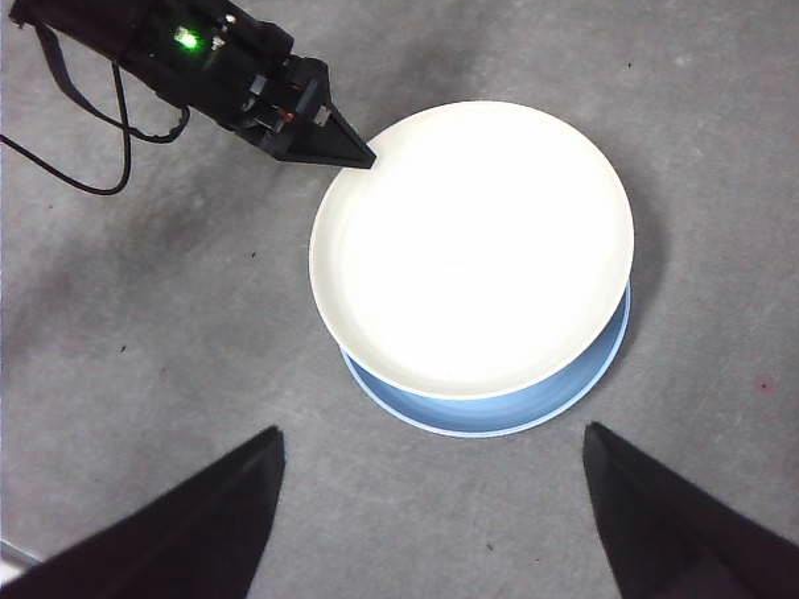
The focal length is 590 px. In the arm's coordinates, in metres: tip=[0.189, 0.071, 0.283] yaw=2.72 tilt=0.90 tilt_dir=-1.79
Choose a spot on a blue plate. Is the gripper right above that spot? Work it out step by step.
Blue plate: pixel (515, 412)
Spot straight below the gripper: (539, 565)
Offset right in the image ~ -0.006 m
Offset up in the image ~ 0.086 m
Image right, in the arm's axes = (cos(yaw), sin(yaw)) = (cos(2.72), sin(2.72)) = (-0.912, 0.409)
Image up, in the arm's axes = (-sin(yaw), cos(yaw)) = (-0.409, -0.912)
Move = offset right * image right + offset up * image up = -0.006 * (-0.912, 0.409) + 0.086 * (-0.409, -0.912) = (-0.030, -0.081) m
Target = tip + move = (0.189, 0.071) + (-0.030, -0.081) = (0.159, -0.010) m
Distance to move = sqrt((-0.030)**2 + (-0.081)**2) = 0.086 m
Lined up (within 0.02 m)? 0.086 >= 0.02, so no
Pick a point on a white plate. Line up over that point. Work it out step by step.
White plate: pixel (470, 257)
Spot straight below the gripper: (539, 565)
Offset right in the image ~ -0.028 m
Offset up in the image ~ 0.190 m
Image right, in the arm's axes = (cos(yaw), sin(yaw)) = (cos(2.72), sin(2.72)) = (-0.912, 0.409)
Image up, in the arm's axes = (-sin(yaw), cos(yaw)) = (-0.409, -0.912)
Move = offset right * image right + offset up * image up = -0.028 * (-0.912, 0.409) + 0.190 * (-0.409, -0.912) = (-0.052, -0.185) m
Target = tip + move = (0.189, 0.071) + (-0.052, -0.185) = (0.137, -0.114) m
Distance to move = sqrt((-0.052)**2 + (-0.185)**2) = 0.192 m
Lined up already (within 0.02 m)? 0.192 >= 0.02, so no
